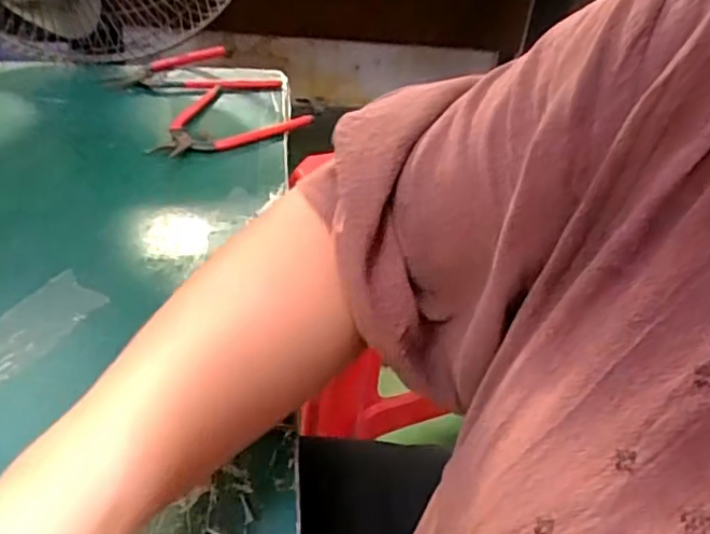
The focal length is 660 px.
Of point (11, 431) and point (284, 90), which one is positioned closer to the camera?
point (11, 431)

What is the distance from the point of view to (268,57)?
2250 mm

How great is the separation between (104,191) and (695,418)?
44.5 centimetres

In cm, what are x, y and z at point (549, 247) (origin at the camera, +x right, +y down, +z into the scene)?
(7.2, -0.7, 24.2)

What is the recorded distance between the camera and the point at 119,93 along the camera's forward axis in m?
0.637

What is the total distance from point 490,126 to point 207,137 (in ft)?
1.173

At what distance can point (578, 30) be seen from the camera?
0.243 meters

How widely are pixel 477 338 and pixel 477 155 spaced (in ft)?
0.255

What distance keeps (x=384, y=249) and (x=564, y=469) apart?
122mm

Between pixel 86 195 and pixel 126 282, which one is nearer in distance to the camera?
pixel 126 282

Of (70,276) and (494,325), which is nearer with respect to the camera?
(494,325)

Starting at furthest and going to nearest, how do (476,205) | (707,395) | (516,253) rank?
(476,205), (516,253), (707,395)

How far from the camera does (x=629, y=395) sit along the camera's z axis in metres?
0.204

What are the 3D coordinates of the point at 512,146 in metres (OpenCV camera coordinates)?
(0.063, -0.048, 0.263)

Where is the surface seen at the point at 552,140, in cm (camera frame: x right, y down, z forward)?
(6.9, -4.4, 23.1)

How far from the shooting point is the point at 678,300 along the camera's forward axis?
199 millimetres

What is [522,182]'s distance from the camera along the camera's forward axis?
0.237 metres

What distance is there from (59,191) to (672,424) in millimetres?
454

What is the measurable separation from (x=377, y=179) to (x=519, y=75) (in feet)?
0.233

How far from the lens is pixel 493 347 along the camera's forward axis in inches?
10.87

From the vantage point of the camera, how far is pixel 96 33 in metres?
0.663

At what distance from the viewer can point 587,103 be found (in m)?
0.225

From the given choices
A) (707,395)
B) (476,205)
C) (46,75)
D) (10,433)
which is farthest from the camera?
(46,75)
